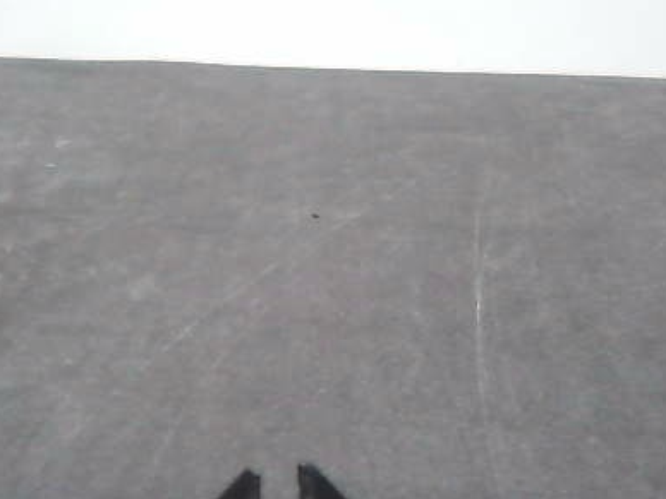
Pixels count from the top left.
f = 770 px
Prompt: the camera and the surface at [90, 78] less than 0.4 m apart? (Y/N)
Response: N.

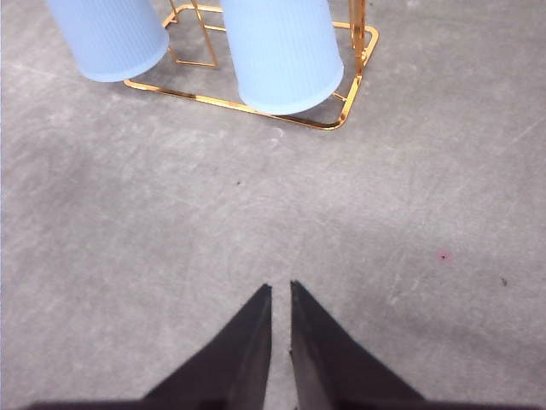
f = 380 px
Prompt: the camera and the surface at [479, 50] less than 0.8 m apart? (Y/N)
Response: Y.

